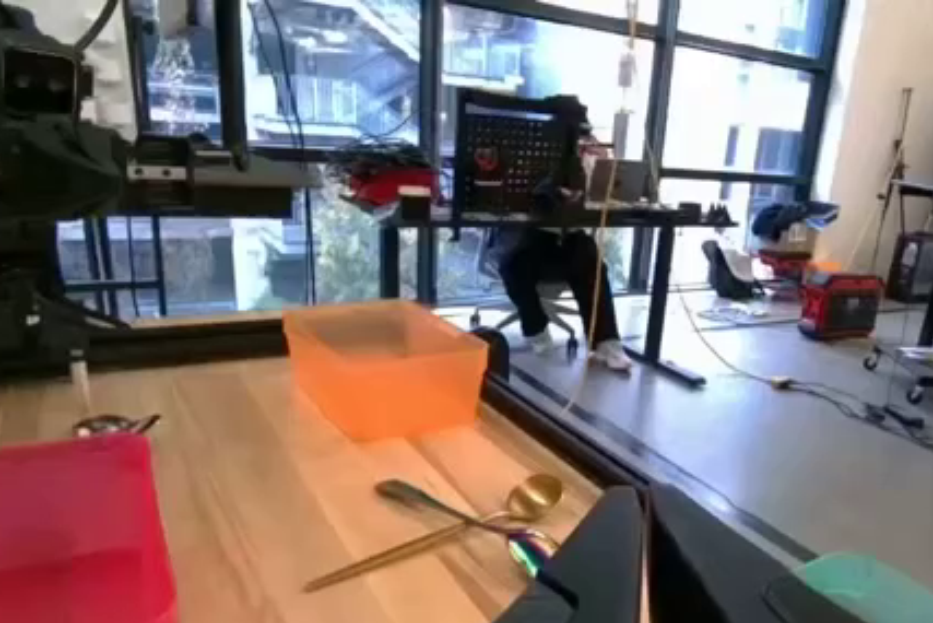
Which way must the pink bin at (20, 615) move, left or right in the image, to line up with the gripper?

Right

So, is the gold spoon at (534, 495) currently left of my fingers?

Yep

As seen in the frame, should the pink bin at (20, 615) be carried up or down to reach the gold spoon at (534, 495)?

Up

